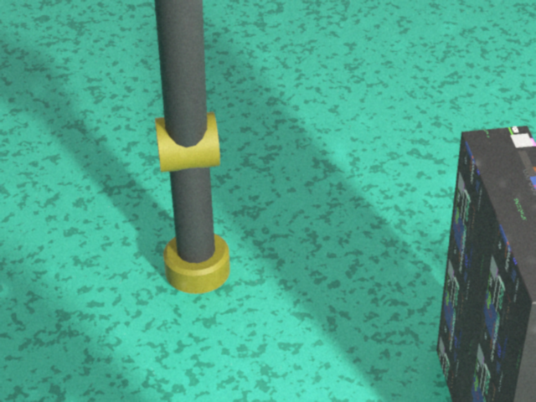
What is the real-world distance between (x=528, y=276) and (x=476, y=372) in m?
0.187

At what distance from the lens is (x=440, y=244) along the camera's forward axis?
4.290ft

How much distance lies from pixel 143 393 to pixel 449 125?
0.551m

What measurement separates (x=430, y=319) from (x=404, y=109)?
0.366 metres

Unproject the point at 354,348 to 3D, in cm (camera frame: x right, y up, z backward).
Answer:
(8.8, -15.1, -119.4)

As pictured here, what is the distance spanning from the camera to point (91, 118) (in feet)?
4.907

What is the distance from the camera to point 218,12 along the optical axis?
168.1 centimetres

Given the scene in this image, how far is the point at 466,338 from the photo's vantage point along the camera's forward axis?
1056 mm

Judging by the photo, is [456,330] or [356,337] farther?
[356,337]

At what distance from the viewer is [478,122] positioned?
1.474 metres

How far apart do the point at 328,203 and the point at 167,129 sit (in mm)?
298

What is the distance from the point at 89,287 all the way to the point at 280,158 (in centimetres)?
30.1

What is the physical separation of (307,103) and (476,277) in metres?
0.561

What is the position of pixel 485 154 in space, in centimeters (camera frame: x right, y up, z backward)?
(18.2, 3.9, -97.9)

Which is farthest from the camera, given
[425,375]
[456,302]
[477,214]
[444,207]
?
[444,207]

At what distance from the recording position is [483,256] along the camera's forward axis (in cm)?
97.1

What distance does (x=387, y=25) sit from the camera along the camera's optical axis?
164.6 cm

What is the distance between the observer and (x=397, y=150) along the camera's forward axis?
1436mm

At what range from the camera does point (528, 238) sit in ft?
2.958

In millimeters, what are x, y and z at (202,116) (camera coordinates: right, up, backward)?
(-62, 80, -1110)

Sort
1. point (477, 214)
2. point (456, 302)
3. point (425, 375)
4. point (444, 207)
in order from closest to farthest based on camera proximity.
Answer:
point (477, 214) < point (456, 302) < point (425, 375) < point (444, 207)

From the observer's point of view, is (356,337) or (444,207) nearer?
(356,337)

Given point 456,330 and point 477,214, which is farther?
point 456,330
